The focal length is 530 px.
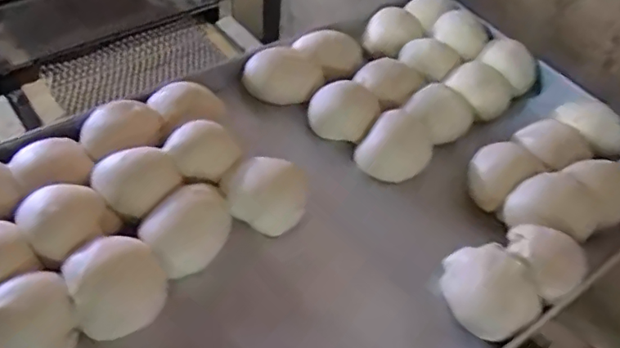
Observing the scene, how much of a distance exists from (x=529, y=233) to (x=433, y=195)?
0.12 metres

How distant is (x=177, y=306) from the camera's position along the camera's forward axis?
1.517ft

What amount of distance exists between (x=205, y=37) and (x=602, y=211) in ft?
2.49

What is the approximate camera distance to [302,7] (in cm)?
110.2

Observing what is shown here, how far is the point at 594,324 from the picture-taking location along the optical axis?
2.445 feet

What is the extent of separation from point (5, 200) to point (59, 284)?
115 millimetres

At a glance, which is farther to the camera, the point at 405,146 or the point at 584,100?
the point at 584,100

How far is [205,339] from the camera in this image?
45.2 cm

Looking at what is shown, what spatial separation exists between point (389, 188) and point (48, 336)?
35.7cm

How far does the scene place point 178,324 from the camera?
0.45m

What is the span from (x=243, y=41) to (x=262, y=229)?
0.61 metres

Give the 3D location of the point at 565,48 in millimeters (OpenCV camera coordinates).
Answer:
(320, -157, 662)

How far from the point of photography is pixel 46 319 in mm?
417

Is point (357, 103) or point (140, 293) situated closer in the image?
point (140, 293)

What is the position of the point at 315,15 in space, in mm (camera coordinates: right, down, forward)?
(11, -325, 1084)

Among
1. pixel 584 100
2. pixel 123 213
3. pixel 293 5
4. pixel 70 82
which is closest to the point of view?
pixel 123 213

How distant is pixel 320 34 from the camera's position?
67.0 centimetres

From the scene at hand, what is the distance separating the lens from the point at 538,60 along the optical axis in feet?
2.26

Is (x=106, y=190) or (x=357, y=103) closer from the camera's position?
(x=106, y=190)

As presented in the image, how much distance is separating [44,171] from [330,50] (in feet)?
1.15

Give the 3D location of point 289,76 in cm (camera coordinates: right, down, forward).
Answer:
(-2.4, -11.9, 64.4)

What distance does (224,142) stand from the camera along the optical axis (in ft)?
1.75

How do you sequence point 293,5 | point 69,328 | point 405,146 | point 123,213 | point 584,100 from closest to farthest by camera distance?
point 69,328
point 123,213
point 405,146
point 584,100
point 293,5
